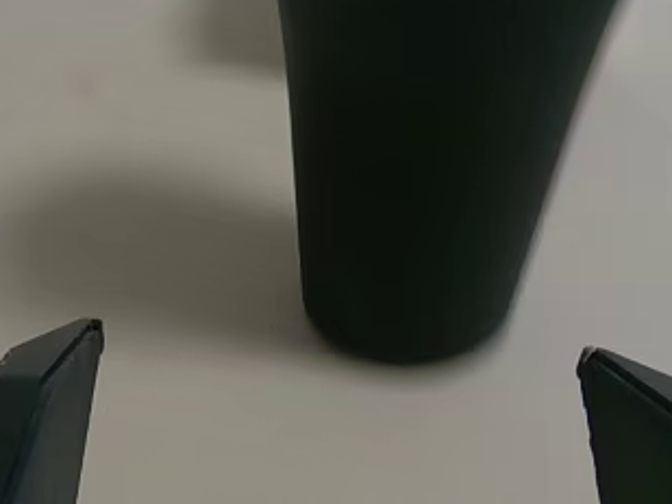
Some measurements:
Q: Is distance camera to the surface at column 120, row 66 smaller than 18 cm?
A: no
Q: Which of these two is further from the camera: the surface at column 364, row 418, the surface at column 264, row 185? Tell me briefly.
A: The surface at column 264, row 185, I'd say.
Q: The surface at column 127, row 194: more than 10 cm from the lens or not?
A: yes
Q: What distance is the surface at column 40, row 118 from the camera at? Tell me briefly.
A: It's about 31.3 cm away.
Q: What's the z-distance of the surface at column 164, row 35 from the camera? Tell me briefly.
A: Somewhere near 36.2 cm.
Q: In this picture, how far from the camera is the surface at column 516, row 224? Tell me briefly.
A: 21.3 cm, roughly.
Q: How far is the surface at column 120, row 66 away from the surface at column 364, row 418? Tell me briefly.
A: About 19.4 cm.
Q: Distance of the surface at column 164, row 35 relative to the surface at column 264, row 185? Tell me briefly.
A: That's roughly 11.2 cm.
